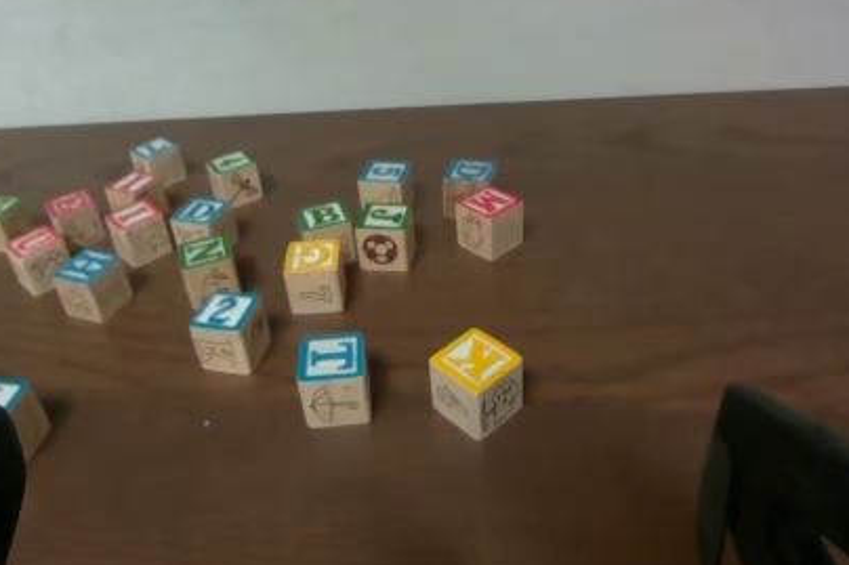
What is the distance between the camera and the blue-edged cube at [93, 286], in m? about 0.391 m
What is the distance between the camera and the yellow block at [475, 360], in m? about 0.300 m
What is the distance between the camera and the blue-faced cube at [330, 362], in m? about 0.309 m
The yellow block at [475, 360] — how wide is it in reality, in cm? about 2.8 cm
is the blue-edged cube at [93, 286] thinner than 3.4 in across yes
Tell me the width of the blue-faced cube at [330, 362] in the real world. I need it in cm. about 3.1 cm
